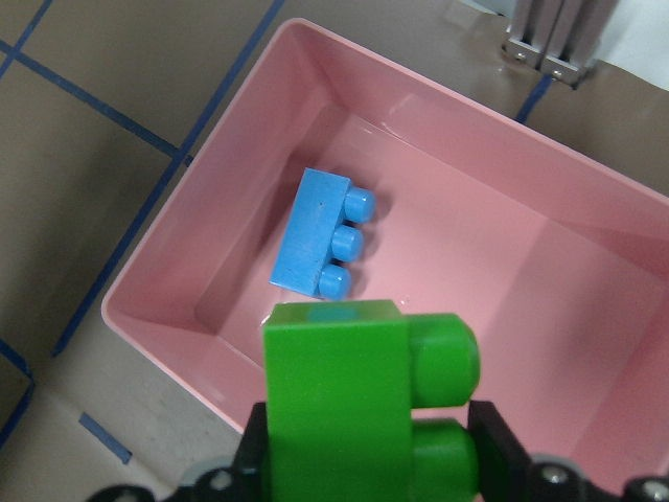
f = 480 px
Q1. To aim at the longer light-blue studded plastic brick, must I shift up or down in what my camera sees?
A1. up

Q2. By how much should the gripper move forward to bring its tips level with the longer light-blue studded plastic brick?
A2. 214mm

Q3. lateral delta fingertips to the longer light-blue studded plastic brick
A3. left 26mm

